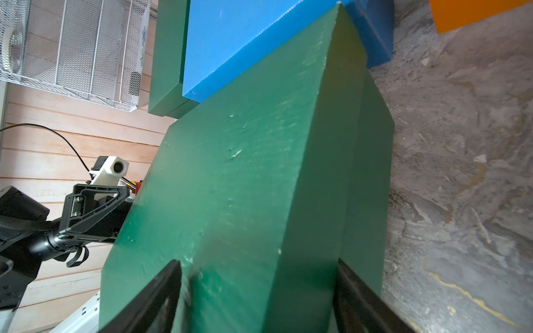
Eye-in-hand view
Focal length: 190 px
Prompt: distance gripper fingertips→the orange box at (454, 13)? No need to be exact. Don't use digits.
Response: Twenty-one centimetres.

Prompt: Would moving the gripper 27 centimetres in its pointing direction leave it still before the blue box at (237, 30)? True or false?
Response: False.

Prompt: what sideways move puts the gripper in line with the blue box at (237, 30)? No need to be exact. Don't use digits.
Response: Left by two centimetres.

